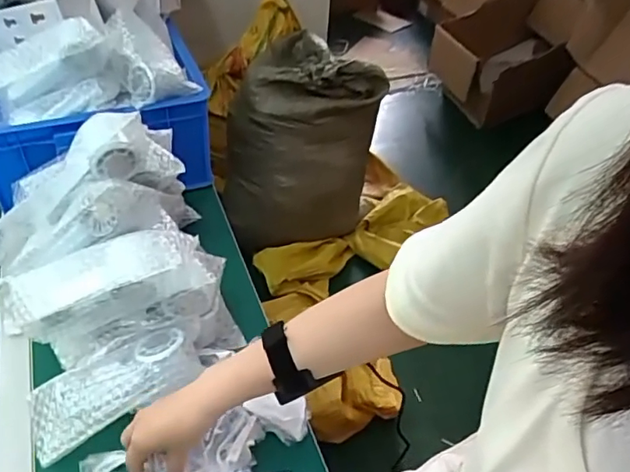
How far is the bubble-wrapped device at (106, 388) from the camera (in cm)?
60.1
